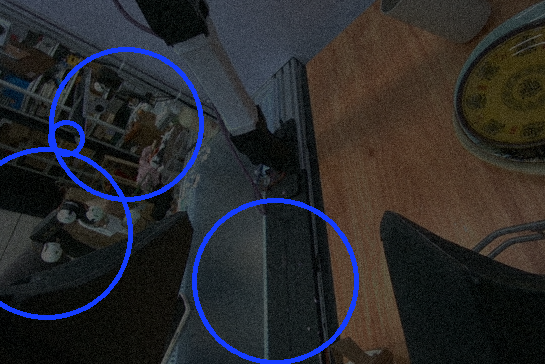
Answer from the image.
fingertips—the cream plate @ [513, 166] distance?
about 31.2cm
